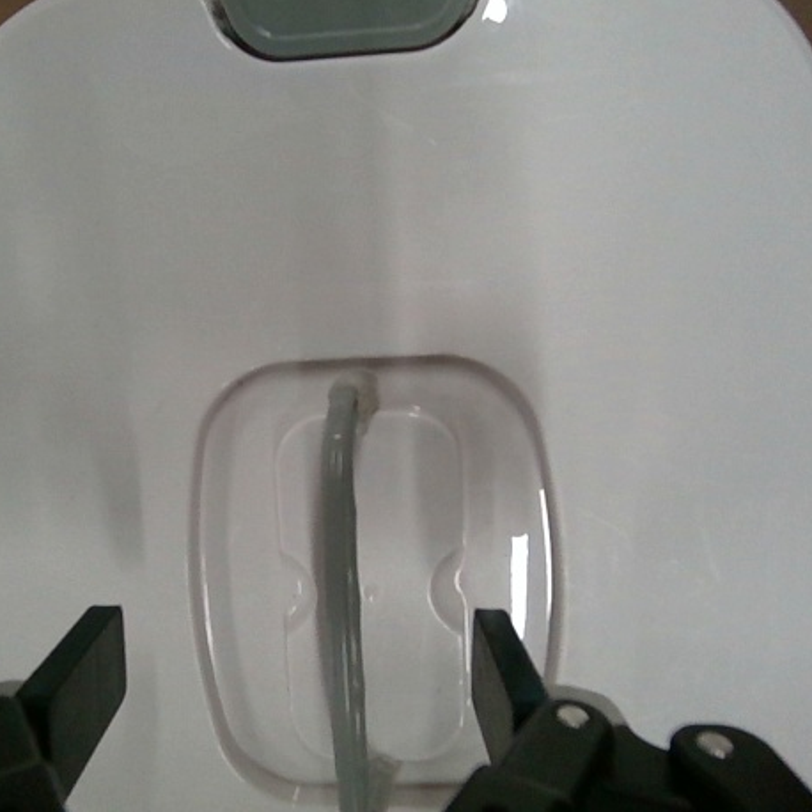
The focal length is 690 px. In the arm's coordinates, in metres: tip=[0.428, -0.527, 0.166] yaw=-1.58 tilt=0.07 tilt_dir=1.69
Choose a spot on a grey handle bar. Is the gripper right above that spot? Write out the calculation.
Grey handle bar: at (344, 530)
Spot straight below the gripper: (308, 617)
Error right in the picture ≈ 0.011 m
Error up in the picture ≈ 0.024 m
Picture right, in the arm's axes = (cos(yaw), sin(yaw)) = (cos(-1.58), sin(-1.58)) = (-0.009, -1.000)
Picture up, in the arm's axes = (-sin(yaw), cos(yaw)) = (1.000, -0.009)
Move = error right × picture right + error up × picture up = 0.011 × (-0.009, -1.000) + 0.024 × (1.000, -0.009) = (0.024, -0.011) m
Target = tip + move = (0.428, -0.527) + (0.024, -0.011) = (0.452, -0.538) m
Distance to move = √(0.024² + (-0.011)²) = 0.026 m
Lined up (within 0.02 m)? 0.026 ≥ 0.02, so no
